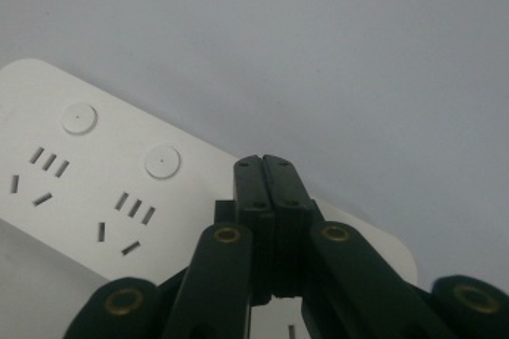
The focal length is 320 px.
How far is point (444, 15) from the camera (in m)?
0.20
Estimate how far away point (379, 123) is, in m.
0.18
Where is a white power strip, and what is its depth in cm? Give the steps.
Pixel: (93, 176)
Edges: (48, 244), (120, 100)
Apparent size = sqrt((120 - 48)^2 + (244 - 100)^2) = 161 px
Actual size ≈ 6.6 cm
Depth = focal length * actual size / apparent size = 320 * 6.6 / 161 = 13.1 cm
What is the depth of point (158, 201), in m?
0.13
